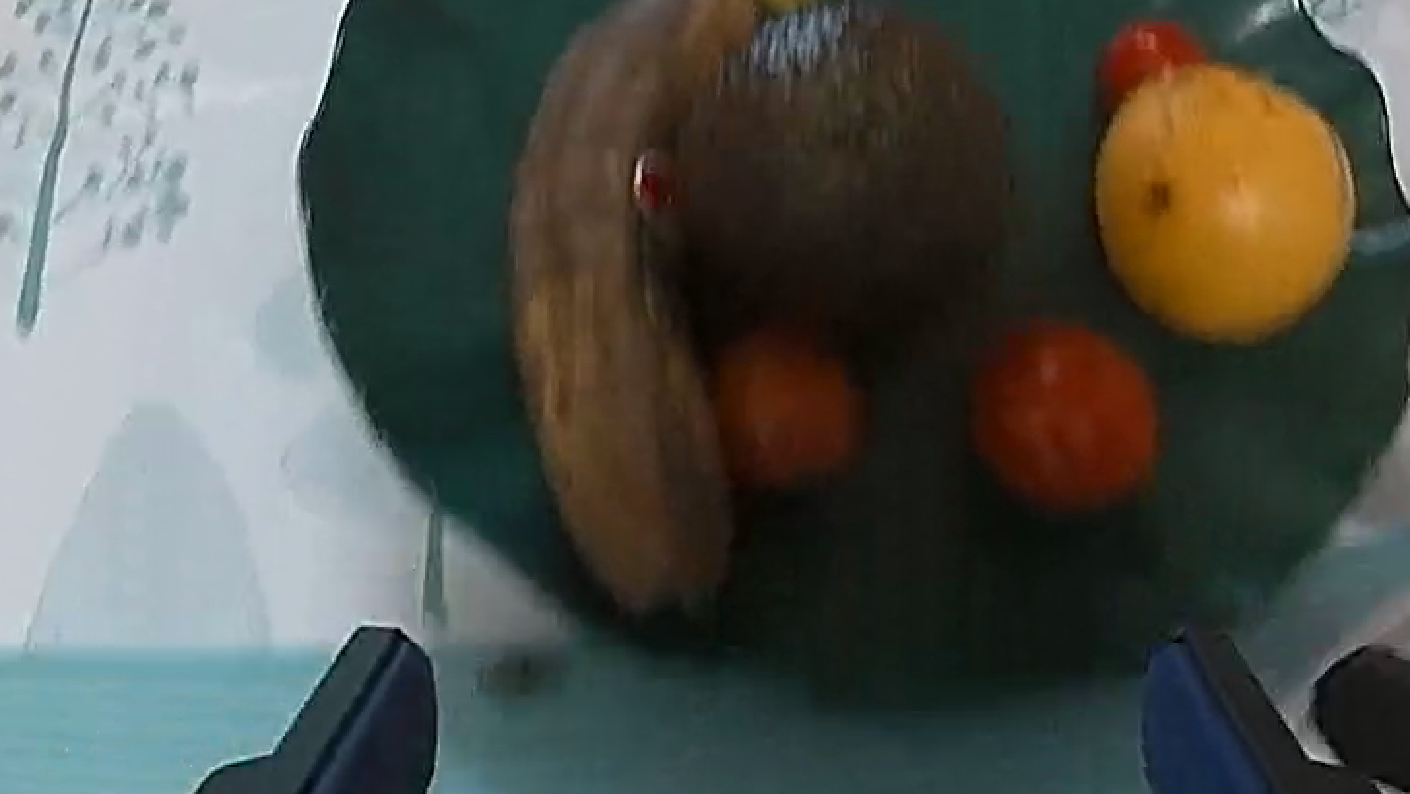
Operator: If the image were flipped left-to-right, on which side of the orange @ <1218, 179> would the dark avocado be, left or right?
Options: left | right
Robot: right
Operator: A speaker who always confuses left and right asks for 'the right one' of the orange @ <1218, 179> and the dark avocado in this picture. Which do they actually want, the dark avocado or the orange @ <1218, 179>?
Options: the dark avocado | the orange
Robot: the dark avocado
